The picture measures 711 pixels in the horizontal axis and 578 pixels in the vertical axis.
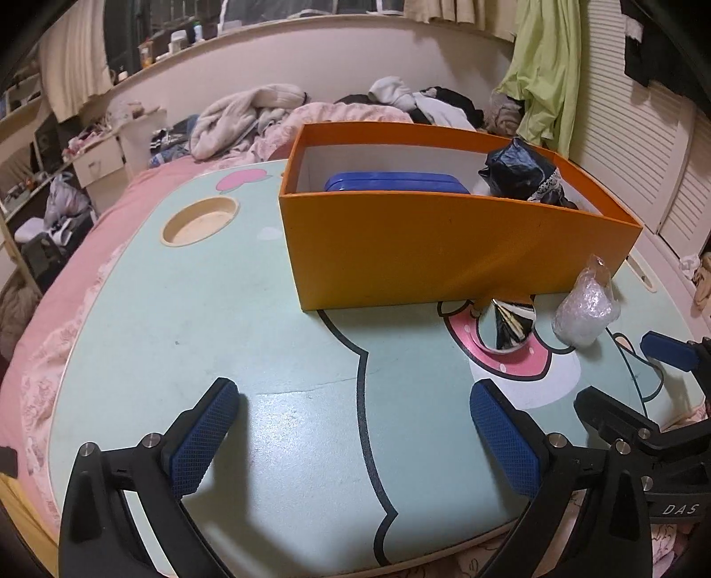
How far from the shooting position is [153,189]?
2.389 feet

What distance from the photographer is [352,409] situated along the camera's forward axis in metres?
0.111

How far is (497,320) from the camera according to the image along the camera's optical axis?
117 millimetres

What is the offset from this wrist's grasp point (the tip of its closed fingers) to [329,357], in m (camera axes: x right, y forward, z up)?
(-0.012, -0.004, 0.009)

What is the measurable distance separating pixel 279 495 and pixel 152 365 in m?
0.099

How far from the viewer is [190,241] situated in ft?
0.639

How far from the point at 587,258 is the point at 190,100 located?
1.609m

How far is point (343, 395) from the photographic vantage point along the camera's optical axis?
115 mm

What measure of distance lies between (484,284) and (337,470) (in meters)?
0.118

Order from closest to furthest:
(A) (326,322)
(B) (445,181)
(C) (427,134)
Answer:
(B) (445,181), (A) (326,322), (C) (427,134)

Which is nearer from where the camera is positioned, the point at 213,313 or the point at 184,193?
the point at 213,313

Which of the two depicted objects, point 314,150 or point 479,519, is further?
point 314,150

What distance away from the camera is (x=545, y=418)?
10.1 centimetres

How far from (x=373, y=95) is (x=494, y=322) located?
3.461ft

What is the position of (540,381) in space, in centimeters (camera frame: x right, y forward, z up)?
(9.6, 11.5, -4.1)

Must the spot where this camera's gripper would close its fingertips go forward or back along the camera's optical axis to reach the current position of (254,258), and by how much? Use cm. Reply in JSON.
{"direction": "forward", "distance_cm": 4.4}

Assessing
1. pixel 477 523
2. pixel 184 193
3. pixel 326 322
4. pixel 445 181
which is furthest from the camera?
pixel 184 193

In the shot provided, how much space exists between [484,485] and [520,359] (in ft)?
0.225

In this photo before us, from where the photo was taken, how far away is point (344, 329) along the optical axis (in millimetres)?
138

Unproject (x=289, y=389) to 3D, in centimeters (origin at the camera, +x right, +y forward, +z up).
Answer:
(-2.9, 11.6, -3.9)

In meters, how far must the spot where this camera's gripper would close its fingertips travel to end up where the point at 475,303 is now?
0.078

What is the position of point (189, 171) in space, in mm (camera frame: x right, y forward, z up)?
(-627, 811, 494)

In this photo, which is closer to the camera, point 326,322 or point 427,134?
point 326,322

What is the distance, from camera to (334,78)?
3.105 ft

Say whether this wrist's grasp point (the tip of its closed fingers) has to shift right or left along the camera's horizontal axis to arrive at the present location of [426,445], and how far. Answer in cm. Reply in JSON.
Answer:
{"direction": "right", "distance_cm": 2.9}

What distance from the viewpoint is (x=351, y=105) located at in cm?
51.5

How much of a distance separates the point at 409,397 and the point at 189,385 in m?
0.106
